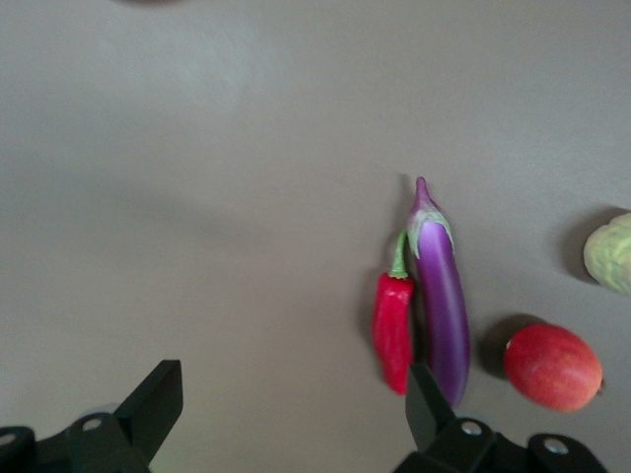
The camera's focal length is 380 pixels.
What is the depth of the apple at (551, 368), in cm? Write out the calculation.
Real size ~ 7.3 cm
Opposite edges: (530, 400), (575, 334)
Size in the image = sqrt((575 - 530)**2 + (400 - 334)**2) = 80 px
Depth = focal length * real size / size in the image = 380 * 7.3 / 80 = 34.7 cm
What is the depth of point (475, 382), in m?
0.410
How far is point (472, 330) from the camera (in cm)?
39.8
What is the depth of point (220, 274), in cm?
40.5
